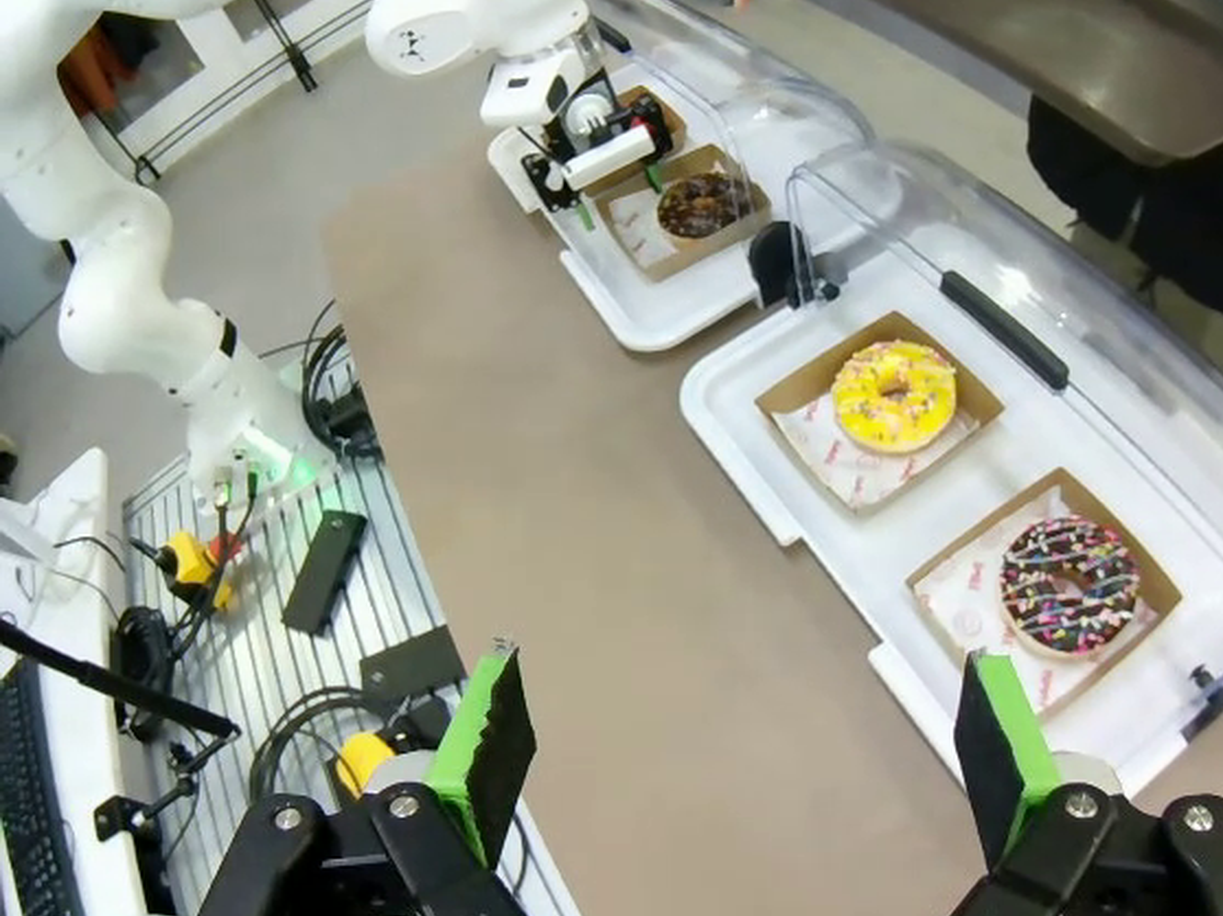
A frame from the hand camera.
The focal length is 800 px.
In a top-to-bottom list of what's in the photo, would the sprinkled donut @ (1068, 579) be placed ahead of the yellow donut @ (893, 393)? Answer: no
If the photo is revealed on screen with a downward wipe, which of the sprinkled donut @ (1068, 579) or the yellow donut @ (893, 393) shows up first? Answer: the yellow donut
